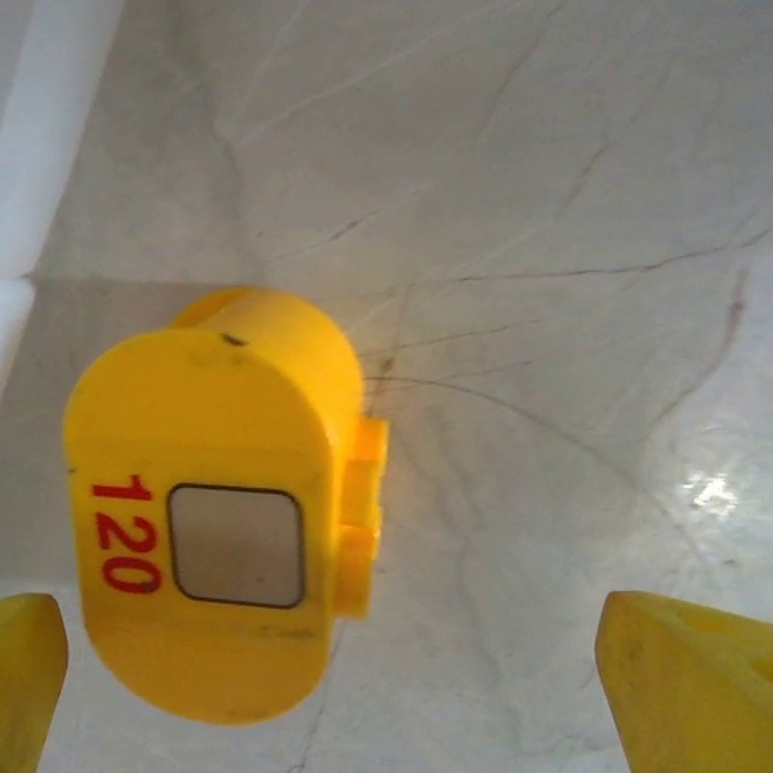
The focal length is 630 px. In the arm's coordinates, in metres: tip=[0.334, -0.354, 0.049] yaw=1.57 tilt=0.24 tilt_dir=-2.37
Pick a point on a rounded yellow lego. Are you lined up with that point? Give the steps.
Rounded yellow lego: at (227, 458)
Where the gripper would land: (329, 628)
Offset right in the image ≈ -0.012 m
Offset up in the image ≈ 0.028 m
Image right, in the arm's axes = (cos(yaw), sin(yaw)) = (cos(1.57), sin(1.57)) = (0.001, 1.000)
Image up, in the arm's axes = (-sin(yaw), cos(yaw)) = (-1.000, 0.001)
Move = offset right * image right + offset up * image up = -0.012 * (0.001, 1.000) + 0.028 * (-1.000, 0.001) = (-0.028, -0.012) m
Goal = tip + move = (0.334, -0.354) + (-0.028, -0.012) = (0.306, -0.366) m
Distance to move = sqrt((-0.028)^2 + (-0.012)^2) = 0.030 m
Lined up (within 0.02 m)? 0.030 >= 0.02, so no
